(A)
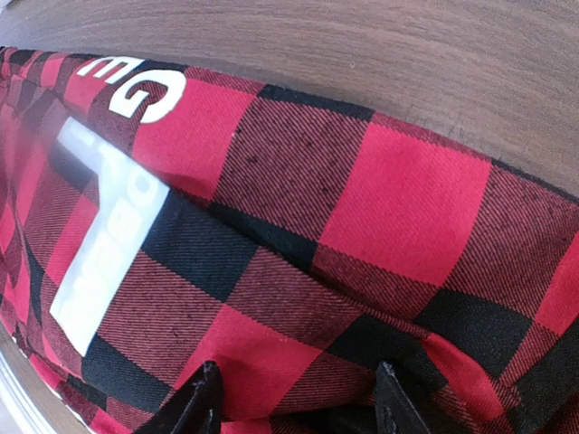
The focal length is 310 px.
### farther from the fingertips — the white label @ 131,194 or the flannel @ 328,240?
the white label

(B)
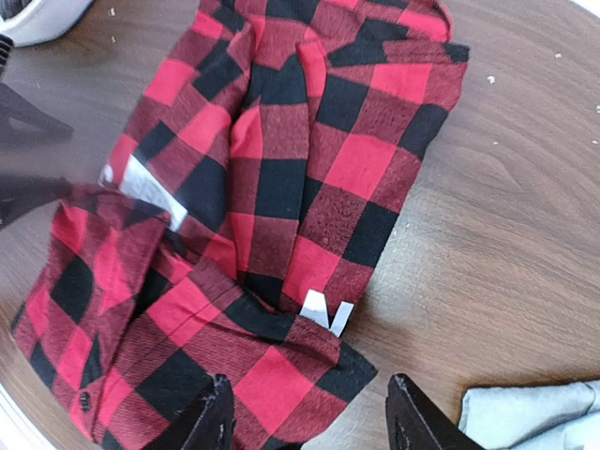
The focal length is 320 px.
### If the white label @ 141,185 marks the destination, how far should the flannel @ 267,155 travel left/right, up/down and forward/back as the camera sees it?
9.3 cm to the left, 1.8 cm down and 0.0 cm forward

